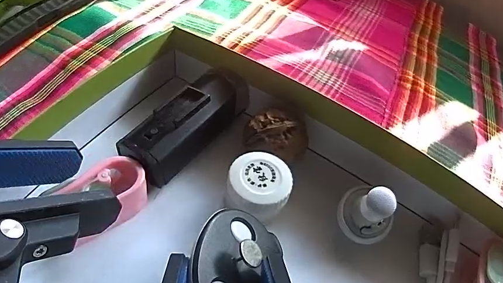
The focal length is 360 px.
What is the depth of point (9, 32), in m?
0.223
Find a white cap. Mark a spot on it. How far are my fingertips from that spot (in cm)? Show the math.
Where the fingertips would meet: at (224, 274), depth ≈ 12.9 cm
White cap: at (258, 190), depth ≈ 14.2 cm
Ahead = object depth - fingertip depth = 14.2 - 12.9 = 1.3 cm
Right of the fingertips ≈ 1.3 cm
Down from the fingertips ≈ -3.0 cm
Total distance = sqrt(ahead^2 + right^2 + down^2) = sqrt(1.3^2 + 1.3^2 + (-3.0)^2) = 3.5 cm
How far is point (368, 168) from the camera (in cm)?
16.2
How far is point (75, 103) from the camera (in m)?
0.150
